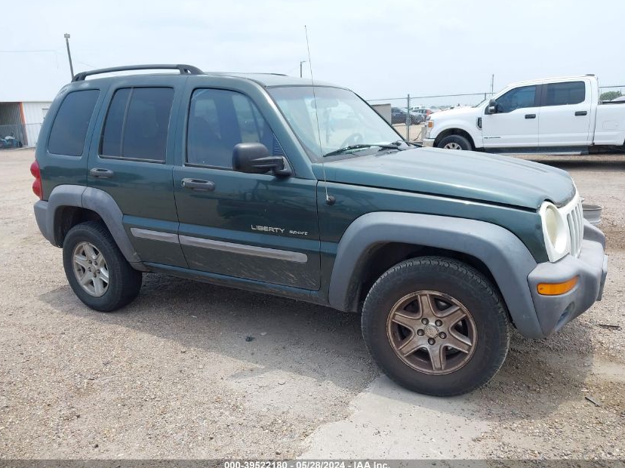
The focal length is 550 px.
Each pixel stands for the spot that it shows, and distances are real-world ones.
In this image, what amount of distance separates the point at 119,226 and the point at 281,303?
1.48 metres

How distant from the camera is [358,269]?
3364 millimetres

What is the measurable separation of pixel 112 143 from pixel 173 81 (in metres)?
0.74

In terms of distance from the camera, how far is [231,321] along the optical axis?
443cm

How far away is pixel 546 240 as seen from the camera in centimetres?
291

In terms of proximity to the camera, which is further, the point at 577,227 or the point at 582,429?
the point at 577,227

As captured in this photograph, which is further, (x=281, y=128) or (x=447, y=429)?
(x=281, y=128)

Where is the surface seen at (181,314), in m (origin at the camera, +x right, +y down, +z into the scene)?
(-1.11, 0.68, 4.63)

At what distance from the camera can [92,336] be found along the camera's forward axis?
426 centimetres

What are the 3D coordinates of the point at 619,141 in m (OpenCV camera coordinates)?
(6.35, -1.91, 11.34)

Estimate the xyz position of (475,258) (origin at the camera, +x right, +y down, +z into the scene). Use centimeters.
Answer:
(93, 14, 313)

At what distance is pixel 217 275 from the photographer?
4.03m

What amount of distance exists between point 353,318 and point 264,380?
1.14 metres

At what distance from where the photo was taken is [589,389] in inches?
127

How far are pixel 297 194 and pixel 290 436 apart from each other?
1440 millimetres

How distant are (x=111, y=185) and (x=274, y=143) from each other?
1539mm

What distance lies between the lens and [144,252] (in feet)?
14.2

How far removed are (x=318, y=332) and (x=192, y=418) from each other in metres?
1.33

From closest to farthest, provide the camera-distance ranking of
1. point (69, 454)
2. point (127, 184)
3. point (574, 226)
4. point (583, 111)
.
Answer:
point (69, 454) → point (574, 226) → point (127, 184) → point (583, 111)

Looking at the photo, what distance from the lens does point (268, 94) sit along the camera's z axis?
3.72 meters

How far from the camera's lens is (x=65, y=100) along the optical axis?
15.6ft

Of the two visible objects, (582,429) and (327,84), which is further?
(327,84)

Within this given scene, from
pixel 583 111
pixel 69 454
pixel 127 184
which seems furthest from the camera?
pixel 583 111
